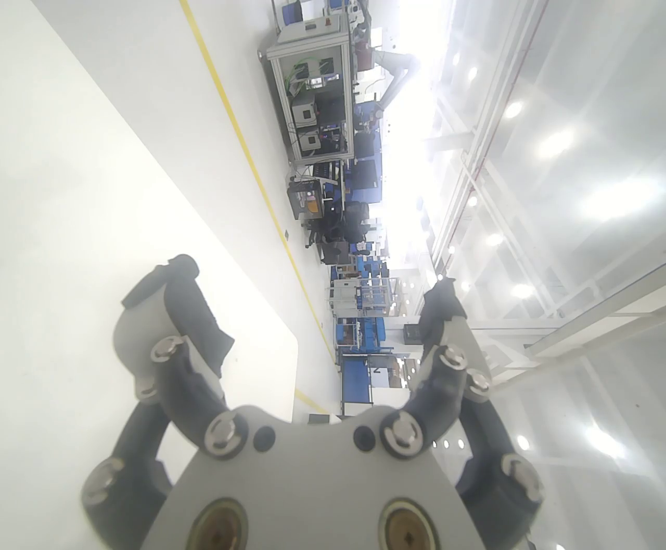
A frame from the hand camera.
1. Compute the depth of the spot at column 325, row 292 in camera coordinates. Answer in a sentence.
In this image, the depth of the spot at column 325, row 292 is roughly 17.6 ft.
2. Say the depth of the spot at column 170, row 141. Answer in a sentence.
The spot at column 170, row 141 sits 4.2 ft from the camera.
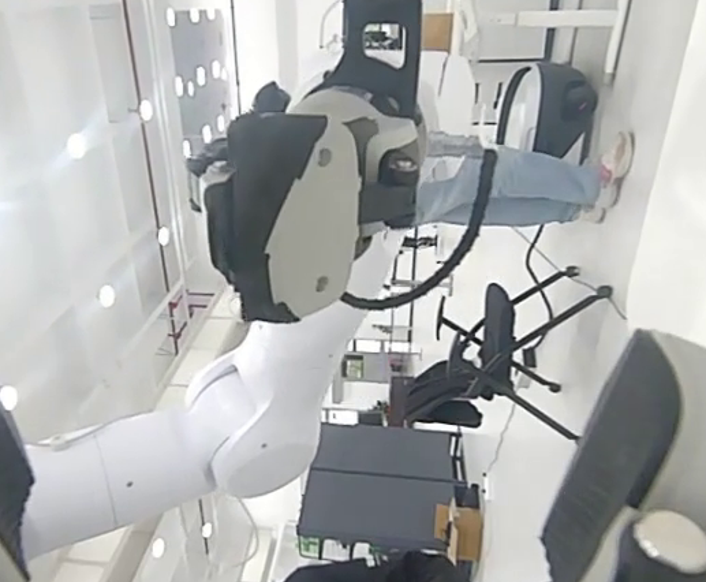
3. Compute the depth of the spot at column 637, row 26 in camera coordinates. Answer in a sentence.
In this image, the depth of the spot at column 637, row 26 is roughly 8.1 ft.
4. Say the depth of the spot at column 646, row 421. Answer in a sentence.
The spot at column 646, row 421 sits 0.3 ft from the camera.
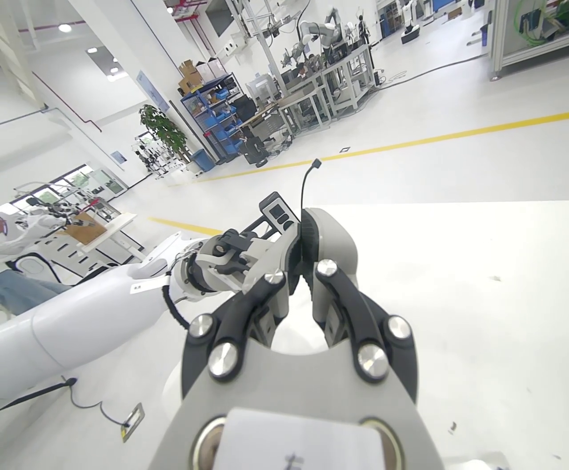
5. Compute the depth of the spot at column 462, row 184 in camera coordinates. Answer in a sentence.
In this image, the depth of the spot at column 462, row 184 is roughly 4.6 ft.
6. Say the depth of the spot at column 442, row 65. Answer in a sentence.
The spot at column 442, row 65 sits 10.8 ft from the camera.
